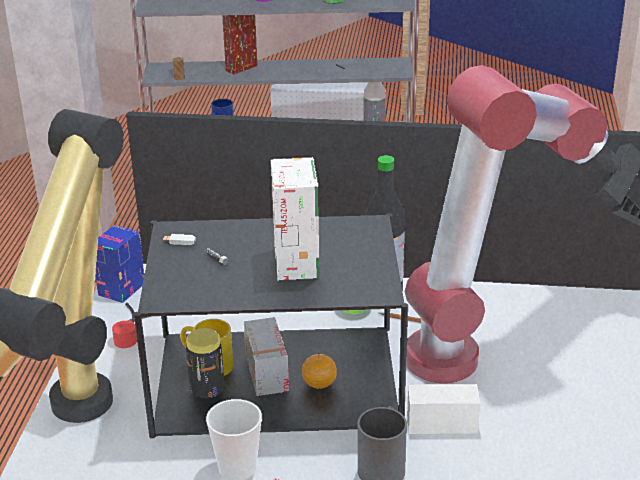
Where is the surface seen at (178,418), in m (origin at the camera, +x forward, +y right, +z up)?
(1.903, -0.241, -0.304)

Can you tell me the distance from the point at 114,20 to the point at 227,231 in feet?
9.244

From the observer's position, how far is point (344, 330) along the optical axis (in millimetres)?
2110

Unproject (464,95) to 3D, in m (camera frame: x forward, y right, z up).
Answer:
(1.777, 0.230, 0.230)

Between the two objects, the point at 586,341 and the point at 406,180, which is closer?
the point at 586,341

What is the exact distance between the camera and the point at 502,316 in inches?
84.72

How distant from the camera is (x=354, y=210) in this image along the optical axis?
2498 mm

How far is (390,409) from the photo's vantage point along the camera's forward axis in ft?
5.807

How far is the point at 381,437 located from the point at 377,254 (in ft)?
0.996

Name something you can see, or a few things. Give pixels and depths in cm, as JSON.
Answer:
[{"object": "jar", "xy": [205, 363], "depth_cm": 189.9}, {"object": "mug", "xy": [378, 451], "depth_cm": 172.3}]

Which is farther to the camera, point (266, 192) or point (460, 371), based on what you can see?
point (266, 192)

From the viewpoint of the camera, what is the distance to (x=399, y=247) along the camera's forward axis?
2.136m

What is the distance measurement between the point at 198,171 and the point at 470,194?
0.848m

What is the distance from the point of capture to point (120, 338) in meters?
2.071

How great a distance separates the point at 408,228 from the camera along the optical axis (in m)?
2.506

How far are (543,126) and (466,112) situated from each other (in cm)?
17.2

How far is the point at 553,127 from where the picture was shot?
189.2 centimetres

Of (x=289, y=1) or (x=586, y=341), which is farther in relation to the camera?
(x=289, y=1)
